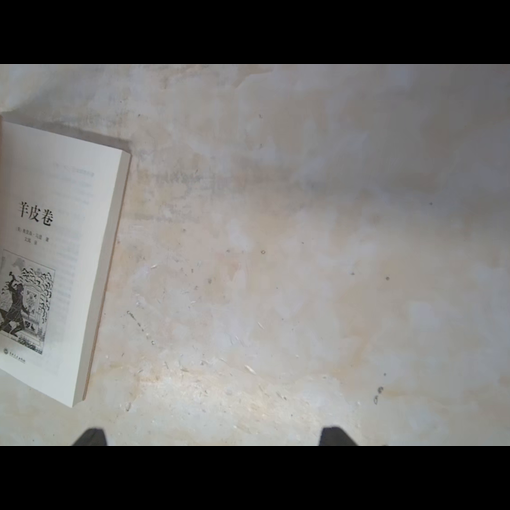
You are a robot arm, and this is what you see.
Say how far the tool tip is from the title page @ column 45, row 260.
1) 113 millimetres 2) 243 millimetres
2
